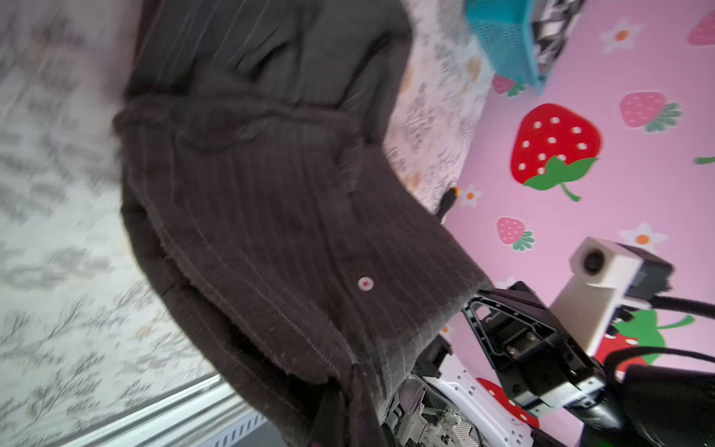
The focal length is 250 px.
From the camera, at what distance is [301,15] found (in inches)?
7.57

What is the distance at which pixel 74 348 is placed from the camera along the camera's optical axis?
0.18m

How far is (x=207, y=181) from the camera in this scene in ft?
0.54

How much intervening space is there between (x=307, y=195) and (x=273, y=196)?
27 millimetres

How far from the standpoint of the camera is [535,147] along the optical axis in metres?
0.59

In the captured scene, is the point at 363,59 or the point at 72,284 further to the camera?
the point at 363,59

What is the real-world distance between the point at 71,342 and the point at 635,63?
2.938ft

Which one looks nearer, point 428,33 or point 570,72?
point 428,33

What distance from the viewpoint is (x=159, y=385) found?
0.763 ft

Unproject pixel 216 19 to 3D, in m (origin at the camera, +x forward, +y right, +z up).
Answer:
(0.159, -0.085, 0.127)

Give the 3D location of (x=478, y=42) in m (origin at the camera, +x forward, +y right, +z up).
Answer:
(0.476, 0.247, 0.337)

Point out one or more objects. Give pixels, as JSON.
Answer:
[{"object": "pale button", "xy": [365, 284]}]

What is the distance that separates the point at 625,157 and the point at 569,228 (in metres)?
0.16

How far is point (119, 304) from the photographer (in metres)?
0.19

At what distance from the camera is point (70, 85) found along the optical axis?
0.444 feet

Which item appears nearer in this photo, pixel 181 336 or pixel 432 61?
pixel 181 336

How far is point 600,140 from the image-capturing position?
0.52 meters

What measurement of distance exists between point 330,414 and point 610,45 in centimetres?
79.3
